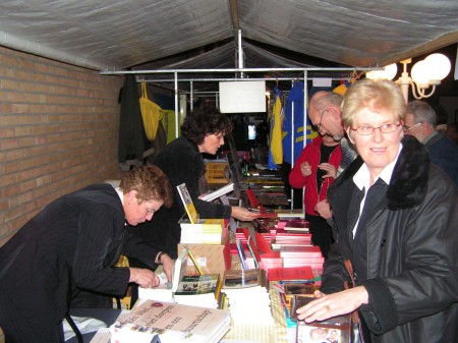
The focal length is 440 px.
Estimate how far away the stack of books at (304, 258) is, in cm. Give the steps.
Endpoints: (280, 257), (323, 257)
Actual size ≈ 24.9 cm
Size in the image = 323 - 280 = 43 px
Distance from the camera = focal length × actual size / size in the image = 440 × 24.9 / 43 = 254.8 cm
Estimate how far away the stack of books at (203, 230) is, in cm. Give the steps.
Endpoints: (180, 232), (226, 232)
Actual size ≈ 25.1 cm
Size in the image = 226 - 180 = 46 px
Distance from the camera = focal length × actual size / size in the image = 440 × 25.1 / 46 = 240.1 cm
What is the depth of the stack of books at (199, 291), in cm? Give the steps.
Endpoints: (173, 295), (217, 295)
Actual size ≈ 19.7 cm
Size in the image = 217 - 173 = 44 px
Distance from the camera = focal length × actual size / size in the image = 440 × 19.7 / 44 = 197.0 cm
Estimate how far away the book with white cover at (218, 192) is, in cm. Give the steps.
Endpoints: (200, 199), (234, 184)
Actual size ≈ 25.5 cm
Size in the image = √((234 - 200)² + (199 - 184)²) = 37 px
Distance from the camera = focal length × actual size / size in the image = 440 × 25.5 / 37 = 303.2 cm
